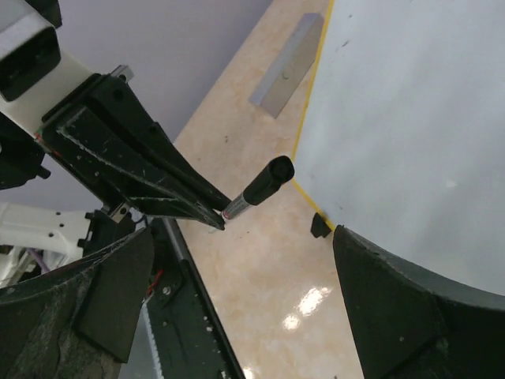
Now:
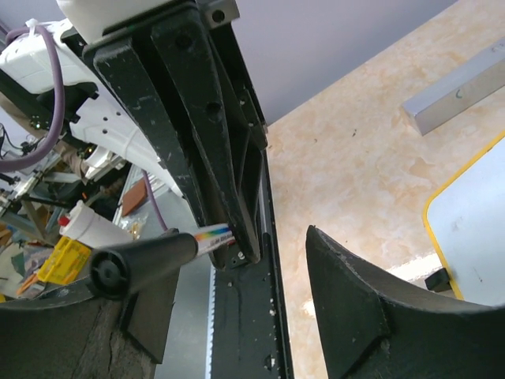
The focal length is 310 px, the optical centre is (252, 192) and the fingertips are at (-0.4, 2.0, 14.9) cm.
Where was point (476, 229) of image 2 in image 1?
[324, 169]
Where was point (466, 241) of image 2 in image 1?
[322, 182]
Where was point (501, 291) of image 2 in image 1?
[360, 211]
